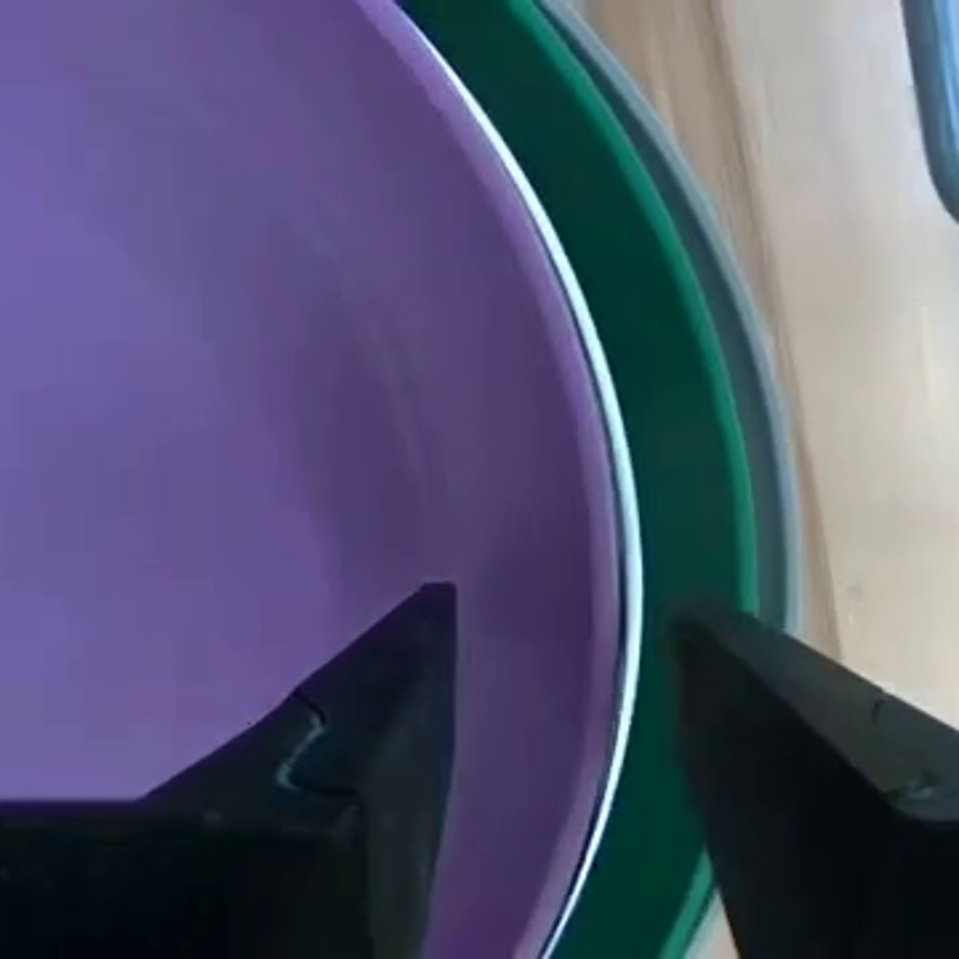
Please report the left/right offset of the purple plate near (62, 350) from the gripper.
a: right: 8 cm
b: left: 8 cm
b

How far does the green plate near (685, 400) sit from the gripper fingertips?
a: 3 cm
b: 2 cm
a

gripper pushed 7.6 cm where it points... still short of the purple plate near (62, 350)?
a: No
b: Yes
a

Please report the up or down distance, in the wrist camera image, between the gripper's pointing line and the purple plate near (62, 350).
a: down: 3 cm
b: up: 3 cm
b

